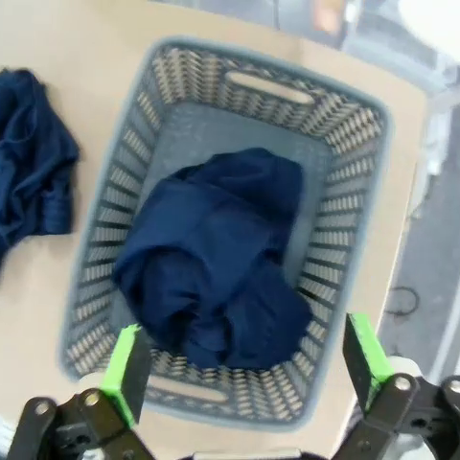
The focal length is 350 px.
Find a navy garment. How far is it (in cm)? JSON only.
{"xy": [198, 275], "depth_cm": 24.4}
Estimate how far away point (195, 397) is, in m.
0.28
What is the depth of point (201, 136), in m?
0.38
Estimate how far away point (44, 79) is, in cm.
34.8
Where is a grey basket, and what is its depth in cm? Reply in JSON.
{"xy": [190, 112], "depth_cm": 37.5}
